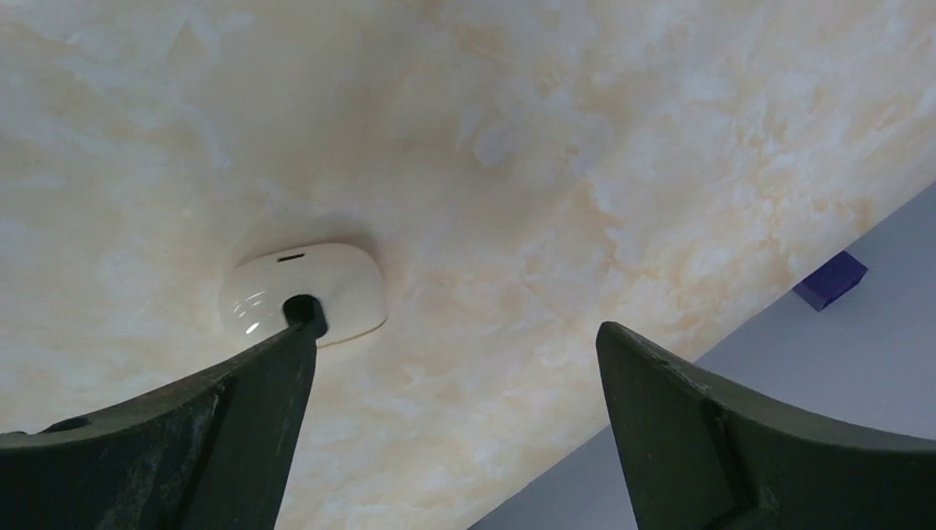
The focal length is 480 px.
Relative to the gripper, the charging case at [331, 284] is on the left.
